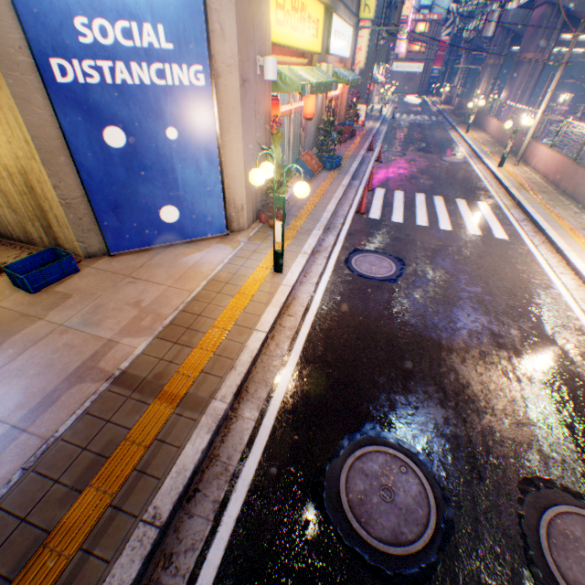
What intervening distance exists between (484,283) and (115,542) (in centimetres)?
767

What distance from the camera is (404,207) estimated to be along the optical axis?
10.3m

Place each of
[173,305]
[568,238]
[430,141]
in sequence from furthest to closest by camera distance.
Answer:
1. [430,141]
2. [568,238]
3. [173,305]

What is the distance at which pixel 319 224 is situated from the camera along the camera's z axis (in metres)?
8.38

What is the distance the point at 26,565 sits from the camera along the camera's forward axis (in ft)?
8.36

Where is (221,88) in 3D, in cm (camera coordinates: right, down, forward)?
(-142, -408, 584)

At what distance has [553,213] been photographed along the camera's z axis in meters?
9.85

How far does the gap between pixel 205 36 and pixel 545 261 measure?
30.4 feet

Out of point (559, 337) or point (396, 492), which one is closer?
point (396, 492)

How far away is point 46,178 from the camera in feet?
17.8

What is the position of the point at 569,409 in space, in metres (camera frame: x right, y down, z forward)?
(4.00, 1.68, 4.23)

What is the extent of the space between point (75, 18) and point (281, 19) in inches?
200

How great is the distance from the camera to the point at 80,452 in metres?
3.29

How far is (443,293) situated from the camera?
6.33 meters

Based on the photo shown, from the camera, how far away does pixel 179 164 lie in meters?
6.05

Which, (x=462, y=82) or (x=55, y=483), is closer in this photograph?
(x=55, y=483)

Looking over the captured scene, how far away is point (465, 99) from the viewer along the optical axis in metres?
55.0

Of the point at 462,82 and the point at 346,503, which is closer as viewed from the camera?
the point at 346,503

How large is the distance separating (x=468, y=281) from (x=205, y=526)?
6740 mm

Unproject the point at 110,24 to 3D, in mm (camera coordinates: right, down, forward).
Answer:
(-2823, -4152, 4527)

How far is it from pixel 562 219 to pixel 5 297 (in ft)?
48.4

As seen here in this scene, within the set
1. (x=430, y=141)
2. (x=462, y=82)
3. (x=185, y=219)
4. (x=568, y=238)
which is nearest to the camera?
(x=185, y=219)

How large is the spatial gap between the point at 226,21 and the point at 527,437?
8.21 m
